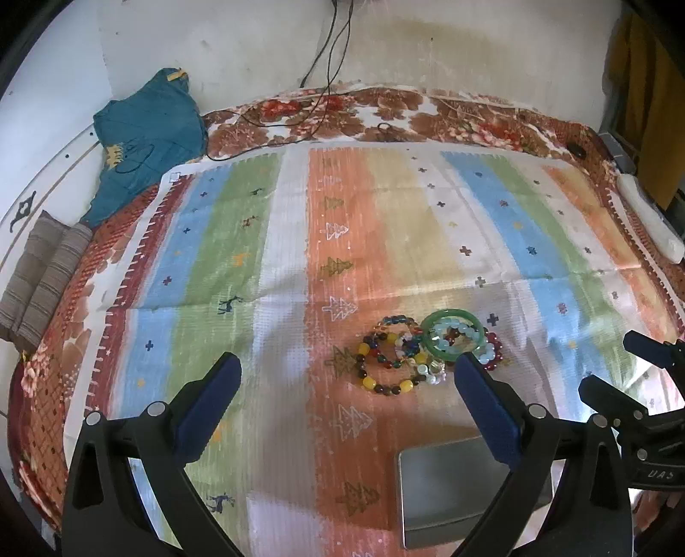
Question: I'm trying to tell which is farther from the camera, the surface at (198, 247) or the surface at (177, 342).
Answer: the surface at (198, 247)

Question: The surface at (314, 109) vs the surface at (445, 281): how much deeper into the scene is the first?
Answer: 34.8 centimetres

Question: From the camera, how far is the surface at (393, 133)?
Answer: 61.6 centimetres

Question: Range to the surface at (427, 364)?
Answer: 27.5 centimetres

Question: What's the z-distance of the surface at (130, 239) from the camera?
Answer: 42.2 centimetres

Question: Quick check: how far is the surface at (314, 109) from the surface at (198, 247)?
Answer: 58.2 centimetres

